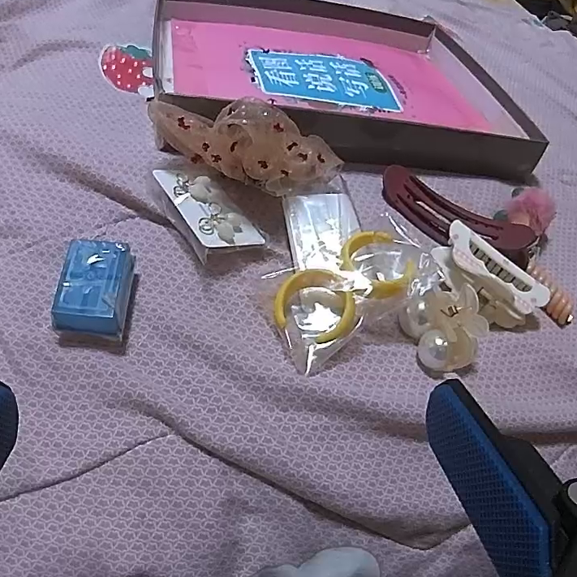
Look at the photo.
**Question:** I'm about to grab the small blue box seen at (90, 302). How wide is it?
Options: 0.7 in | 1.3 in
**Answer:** 1.3 in

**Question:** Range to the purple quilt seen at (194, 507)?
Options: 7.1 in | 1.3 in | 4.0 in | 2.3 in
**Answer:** 7.1 in

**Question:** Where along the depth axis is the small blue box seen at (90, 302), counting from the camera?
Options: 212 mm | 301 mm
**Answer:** 212 mm

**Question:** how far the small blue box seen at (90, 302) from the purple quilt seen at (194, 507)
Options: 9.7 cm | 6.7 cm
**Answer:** 9.7 cm

